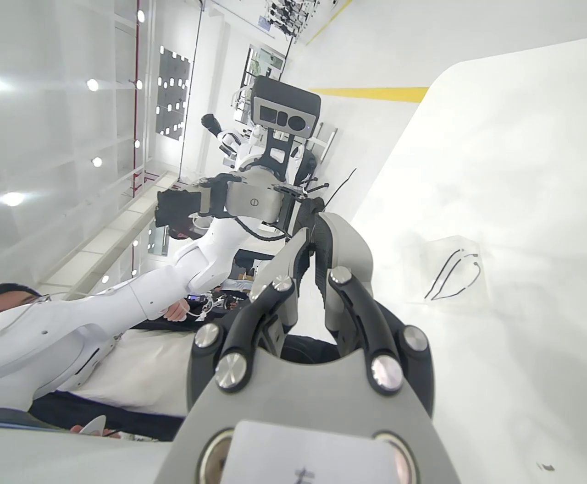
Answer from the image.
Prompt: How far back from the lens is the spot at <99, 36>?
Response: 4103 mm

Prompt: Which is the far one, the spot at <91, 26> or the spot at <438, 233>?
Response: the spot at <91, 26>

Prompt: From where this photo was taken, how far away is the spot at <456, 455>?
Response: 241 mm

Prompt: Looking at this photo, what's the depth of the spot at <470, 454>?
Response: 230 mm

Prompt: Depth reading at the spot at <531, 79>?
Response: 278 mm

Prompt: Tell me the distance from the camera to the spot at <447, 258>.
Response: 312 mm

